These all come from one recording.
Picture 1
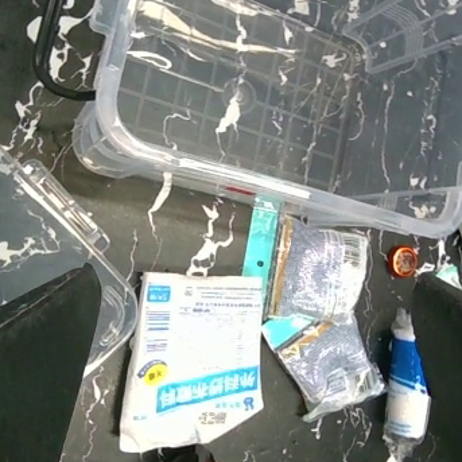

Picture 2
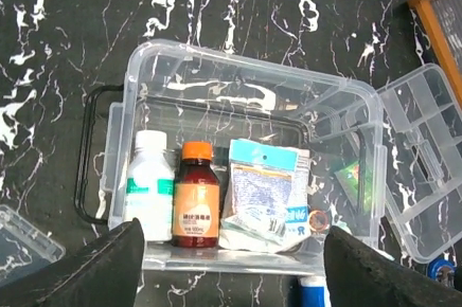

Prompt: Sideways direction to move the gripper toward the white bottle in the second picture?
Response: Left.

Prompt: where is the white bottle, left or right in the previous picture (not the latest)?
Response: Right.

